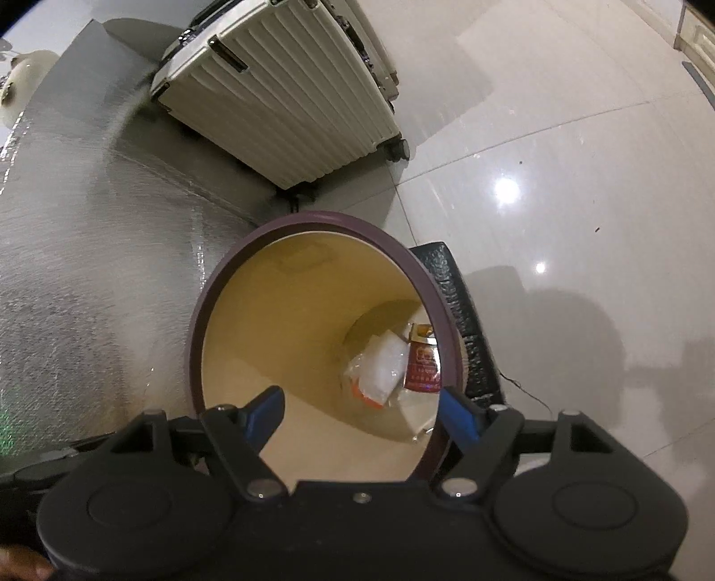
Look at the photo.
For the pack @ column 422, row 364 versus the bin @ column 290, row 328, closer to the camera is the bin.
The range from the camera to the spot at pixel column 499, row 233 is 66.7cm.
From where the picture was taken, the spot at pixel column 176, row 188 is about 47.9cm away.
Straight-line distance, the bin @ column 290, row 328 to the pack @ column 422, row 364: 17.5cm.
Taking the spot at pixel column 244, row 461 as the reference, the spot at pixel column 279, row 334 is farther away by 29.4cm.
